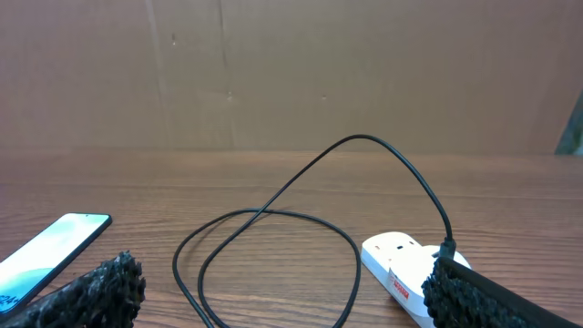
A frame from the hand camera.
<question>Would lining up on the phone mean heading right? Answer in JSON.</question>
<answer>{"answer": false}</answer>
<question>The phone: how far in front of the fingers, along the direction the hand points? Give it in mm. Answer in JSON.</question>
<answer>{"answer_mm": 186}</answer>
